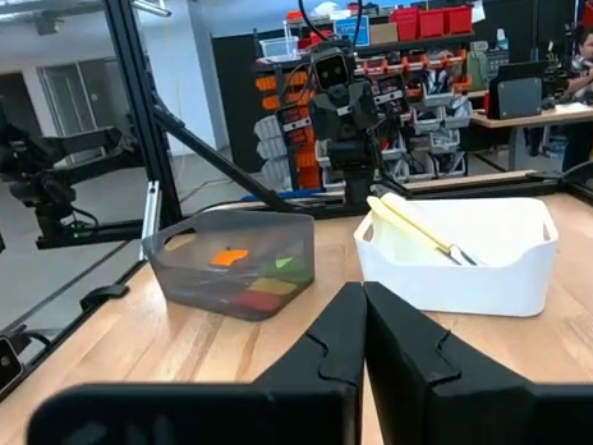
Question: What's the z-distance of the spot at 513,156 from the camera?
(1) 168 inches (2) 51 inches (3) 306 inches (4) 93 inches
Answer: (4)

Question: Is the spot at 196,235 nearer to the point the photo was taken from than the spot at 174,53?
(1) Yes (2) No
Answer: (1)

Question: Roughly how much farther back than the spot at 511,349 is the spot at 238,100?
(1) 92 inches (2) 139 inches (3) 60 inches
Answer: (2)

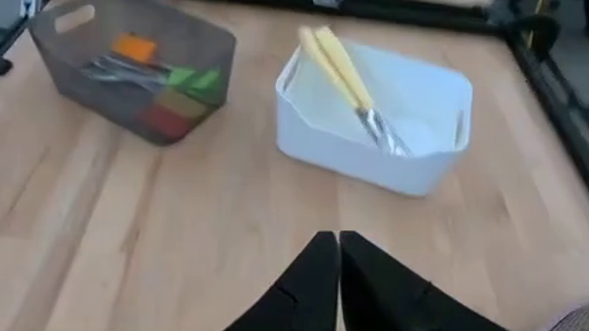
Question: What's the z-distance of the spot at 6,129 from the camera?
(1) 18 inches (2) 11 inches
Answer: (1)

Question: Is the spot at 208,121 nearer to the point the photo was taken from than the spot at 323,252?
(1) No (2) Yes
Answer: (1)

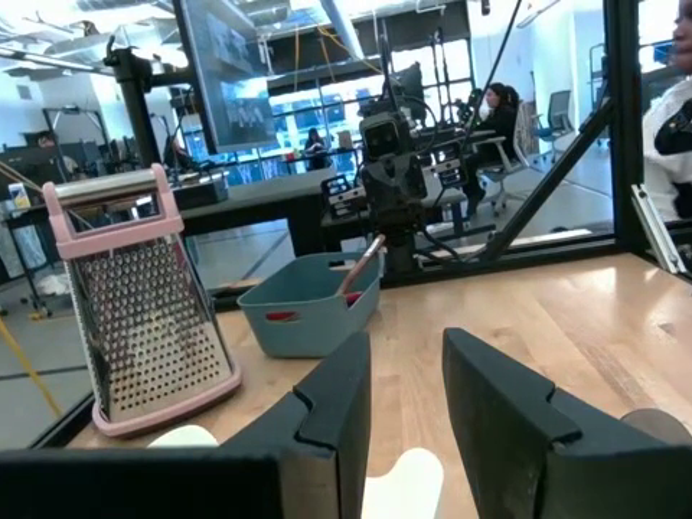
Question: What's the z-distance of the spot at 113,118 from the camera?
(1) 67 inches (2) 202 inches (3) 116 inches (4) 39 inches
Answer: (2)

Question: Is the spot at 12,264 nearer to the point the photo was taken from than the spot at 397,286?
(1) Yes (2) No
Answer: (2)

